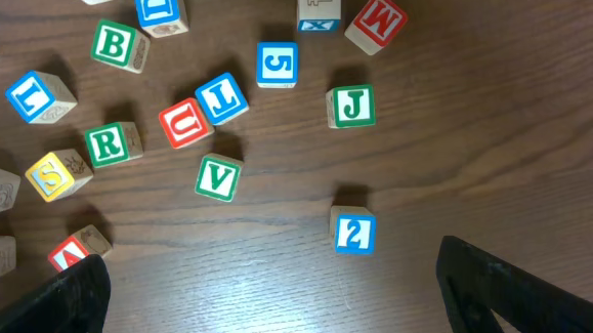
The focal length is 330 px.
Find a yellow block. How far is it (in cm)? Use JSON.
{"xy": [50, 177], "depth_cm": 25.8}
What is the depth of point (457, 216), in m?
0.28
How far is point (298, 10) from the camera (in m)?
0.25
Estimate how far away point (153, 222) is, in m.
0.29
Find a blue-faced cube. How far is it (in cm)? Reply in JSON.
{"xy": [159, 0], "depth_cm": 24.5}
